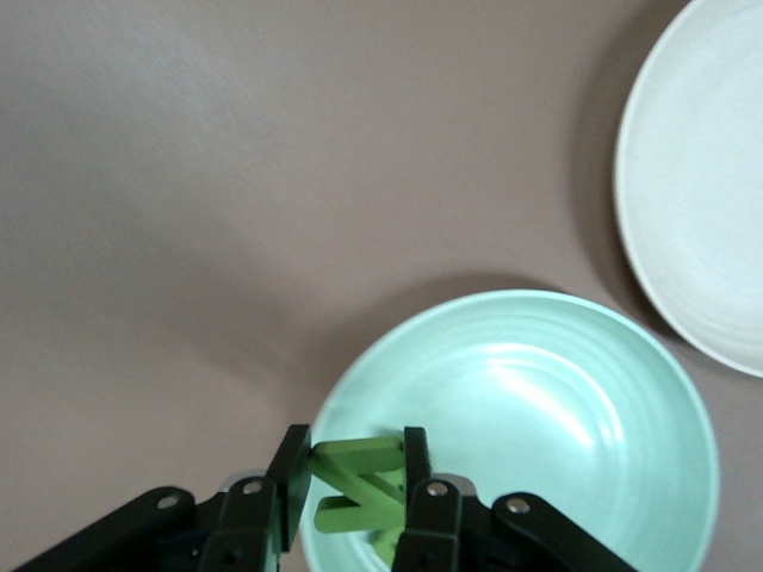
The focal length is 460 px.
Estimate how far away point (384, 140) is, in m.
0.223
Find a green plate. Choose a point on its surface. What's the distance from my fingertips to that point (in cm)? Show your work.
Where the fingertips would meet: pixel (356, 465), depth ≈ 16.4 cm
Green plate: pixel (539, 392), depth ≈ 23.4 cm
Forward = object depth - fingertip depth = 23.4 - 16.4 = 7.0 cm
Right of the fingertips ≈ 8.9 cm
Down from the fingertips ≈ -1.1 cm
Total distance = sqrt(forward^2 + right^2 + down^2) = sqrt(7.0^2 + 8.9^2 + (-1.1)^2) = 11.4 cm
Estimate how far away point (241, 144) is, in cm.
21.9
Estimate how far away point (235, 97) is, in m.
0.217
